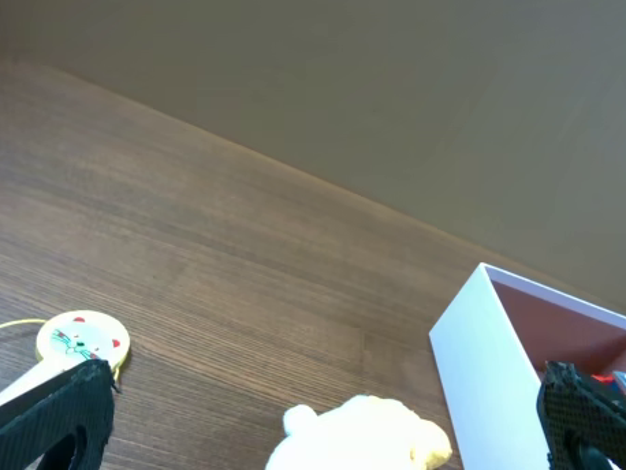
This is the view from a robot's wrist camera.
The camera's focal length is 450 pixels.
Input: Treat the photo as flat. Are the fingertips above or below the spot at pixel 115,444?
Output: Above.
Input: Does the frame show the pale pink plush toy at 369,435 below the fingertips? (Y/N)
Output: Y.
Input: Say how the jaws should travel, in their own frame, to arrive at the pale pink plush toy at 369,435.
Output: Right by 1.9 centimeters, down by 11.1 centimeters, forward by 7.5 centimeters.
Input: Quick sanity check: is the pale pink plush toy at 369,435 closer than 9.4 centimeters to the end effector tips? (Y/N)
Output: N.
